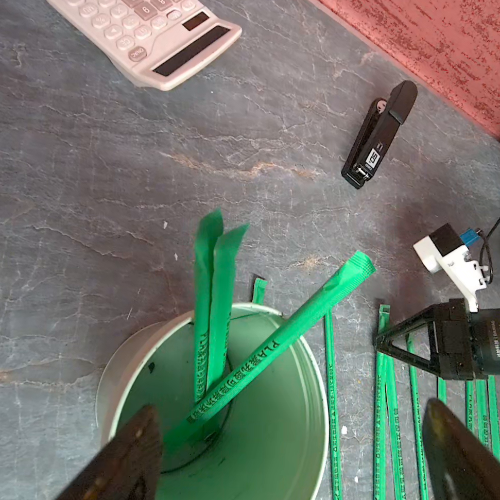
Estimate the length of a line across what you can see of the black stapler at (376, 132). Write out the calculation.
Real size ≈ 15.1 cm
Edge pixels: (348, 182), (406, 80)
Size in the image = √((406 - 348)² + (182 - 80)²) = 117 px
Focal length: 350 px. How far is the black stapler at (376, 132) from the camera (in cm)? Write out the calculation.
Depth = focal length × real size / size in the image = 350 × 15.1 / 117 = 45.2 cm
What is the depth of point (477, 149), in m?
0.612
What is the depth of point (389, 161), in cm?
49.1
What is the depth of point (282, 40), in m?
0.450
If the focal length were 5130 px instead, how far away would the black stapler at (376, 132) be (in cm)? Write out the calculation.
Depth = focal length × real size / size in the image = 5130 × 15.1 / 117 = 662.1 cm
